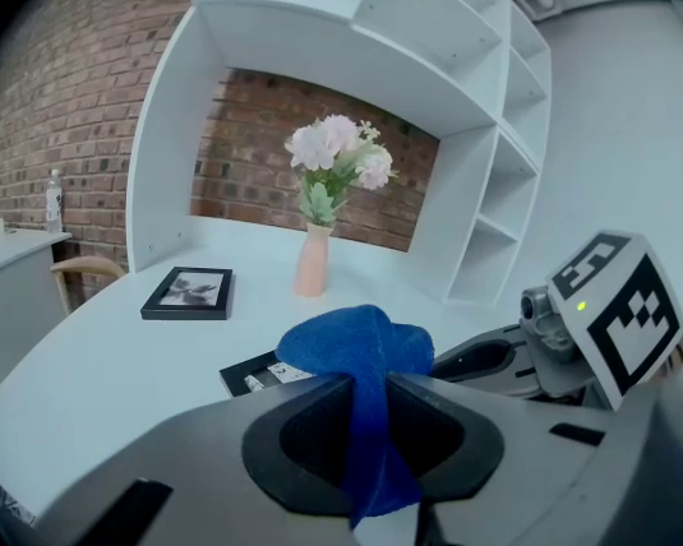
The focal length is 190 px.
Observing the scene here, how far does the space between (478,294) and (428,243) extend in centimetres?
29.8

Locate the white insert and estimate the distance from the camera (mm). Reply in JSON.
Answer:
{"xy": [281, 374], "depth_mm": 167}

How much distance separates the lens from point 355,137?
0.224 m

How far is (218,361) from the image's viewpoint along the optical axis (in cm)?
17.1

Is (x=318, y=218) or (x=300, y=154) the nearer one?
(x=300, y=154)

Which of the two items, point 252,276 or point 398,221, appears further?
point 398,221

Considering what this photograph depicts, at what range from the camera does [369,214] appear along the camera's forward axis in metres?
0.661

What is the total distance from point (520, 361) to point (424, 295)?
1.406 feet

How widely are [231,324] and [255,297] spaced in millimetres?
82

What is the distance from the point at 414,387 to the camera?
0.081 meters

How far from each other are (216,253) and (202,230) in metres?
0.093

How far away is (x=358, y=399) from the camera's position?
0.094 m

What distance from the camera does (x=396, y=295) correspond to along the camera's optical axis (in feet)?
1.496

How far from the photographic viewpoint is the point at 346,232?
2.180 feet

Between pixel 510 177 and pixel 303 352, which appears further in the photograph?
pixel 510 177

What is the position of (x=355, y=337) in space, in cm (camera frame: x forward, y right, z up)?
(10.9, 0.8, -3.8)

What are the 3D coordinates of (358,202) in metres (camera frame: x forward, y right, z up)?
(0.635, 0.053, 0.242)

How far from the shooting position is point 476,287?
0.616 m
